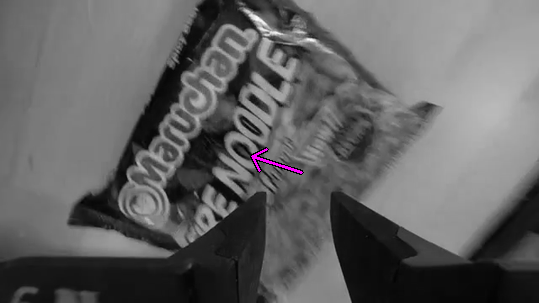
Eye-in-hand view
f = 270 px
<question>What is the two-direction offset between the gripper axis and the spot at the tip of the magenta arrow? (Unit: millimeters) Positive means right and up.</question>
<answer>[-19, +11]</answer>
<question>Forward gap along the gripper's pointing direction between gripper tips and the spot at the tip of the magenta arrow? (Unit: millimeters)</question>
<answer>22</answer>
